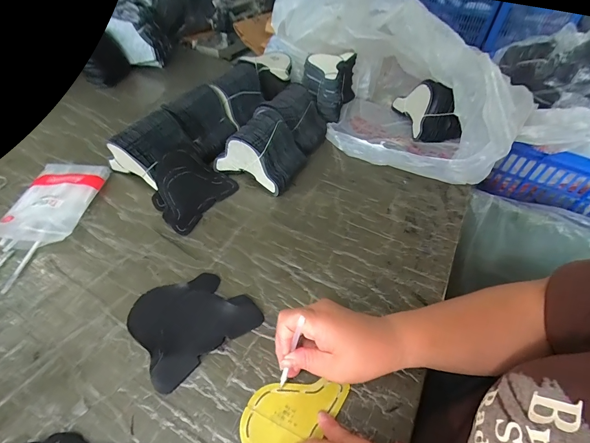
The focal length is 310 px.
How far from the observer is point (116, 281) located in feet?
1.352

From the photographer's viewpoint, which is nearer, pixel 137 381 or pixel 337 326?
pixel 337 326

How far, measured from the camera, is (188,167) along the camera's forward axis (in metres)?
0.527

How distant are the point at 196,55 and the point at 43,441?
864 mm

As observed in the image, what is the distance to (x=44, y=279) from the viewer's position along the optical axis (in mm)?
407

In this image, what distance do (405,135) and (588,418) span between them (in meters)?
0.543

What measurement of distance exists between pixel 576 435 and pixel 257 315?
0.967 ft

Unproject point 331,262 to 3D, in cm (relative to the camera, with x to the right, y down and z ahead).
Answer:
(5.3, 5.8, 44.3)

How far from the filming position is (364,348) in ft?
0.916

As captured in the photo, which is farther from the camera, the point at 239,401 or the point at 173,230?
the point at 173,230

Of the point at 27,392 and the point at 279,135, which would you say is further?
the point at 279,135

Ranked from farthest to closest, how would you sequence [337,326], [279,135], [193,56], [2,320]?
[193,56], [279,135], [2,320], [337,326]

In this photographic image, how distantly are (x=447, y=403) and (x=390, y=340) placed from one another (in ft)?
0.523

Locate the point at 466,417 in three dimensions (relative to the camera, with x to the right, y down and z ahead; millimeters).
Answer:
(187, 214, 338)

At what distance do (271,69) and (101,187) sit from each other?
40.3cm

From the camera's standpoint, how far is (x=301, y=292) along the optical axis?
40.9 cm

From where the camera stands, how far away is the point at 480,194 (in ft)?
2.241

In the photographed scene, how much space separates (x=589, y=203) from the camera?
2.137ft

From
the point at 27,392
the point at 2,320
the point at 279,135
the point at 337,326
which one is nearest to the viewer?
the point at 337,326

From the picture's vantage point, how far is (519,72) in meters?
0.727

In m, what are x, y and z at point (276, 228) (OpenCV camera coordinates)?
(-0.029, 0.011, 0.483)

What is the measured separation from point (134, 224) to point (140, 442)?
29.1 centimetres

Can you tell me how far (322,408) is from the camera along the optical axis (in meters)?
0.321
